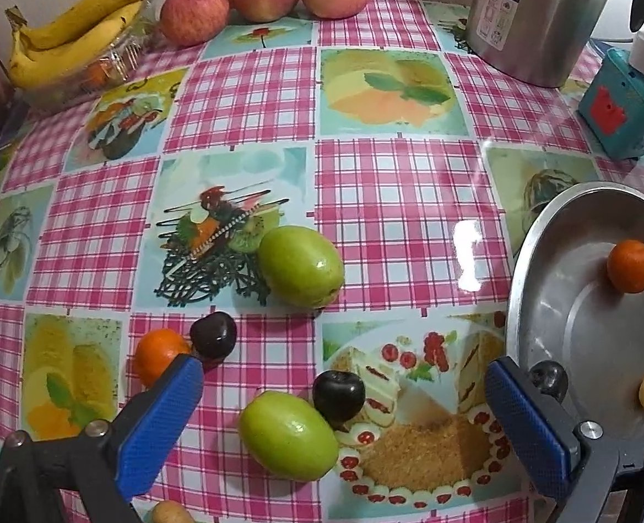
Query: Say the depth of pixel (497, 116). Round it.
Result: 9 inches
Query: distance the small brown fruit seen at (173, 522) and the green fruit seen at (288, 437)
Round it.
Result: 4 inches
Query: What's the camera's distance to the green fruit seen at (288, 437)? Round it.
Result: 5 inches
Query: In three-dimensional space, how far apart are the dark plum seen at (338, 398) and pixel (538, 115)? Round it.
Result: 11 inches
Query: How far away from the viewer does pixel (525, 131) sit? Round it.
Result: 9 inches
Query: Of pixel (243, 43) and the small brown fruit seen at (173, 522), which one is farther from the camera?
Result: Pixel (243, 43)
